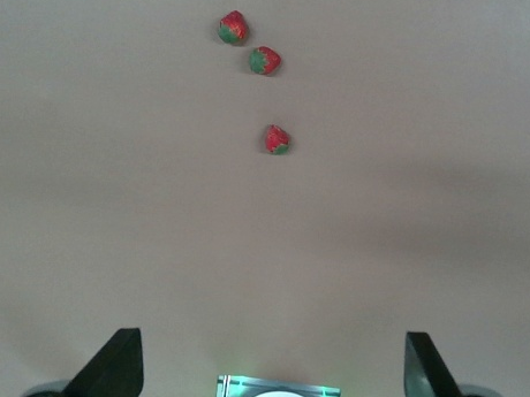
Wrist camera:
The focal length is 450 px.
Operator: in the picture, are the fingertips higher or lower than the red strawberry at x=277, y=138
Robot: In the picture, the fingertips appear lower than the red strawberry at x=277, y=138.
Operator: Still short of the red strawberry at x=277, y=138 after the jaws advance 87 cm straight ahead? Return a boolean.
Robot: false
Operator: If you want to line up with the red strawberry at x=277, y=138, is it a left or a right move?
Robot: The red strawberry at x=277, y=138? left.
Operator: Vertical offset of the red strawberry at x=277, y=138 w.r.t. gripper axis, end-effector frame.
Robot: Around 6.3 cm up, I think.
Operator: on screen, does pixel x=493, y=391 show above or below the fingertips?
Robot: In the picture, pixel x=493, y=391 is below the fingertips.
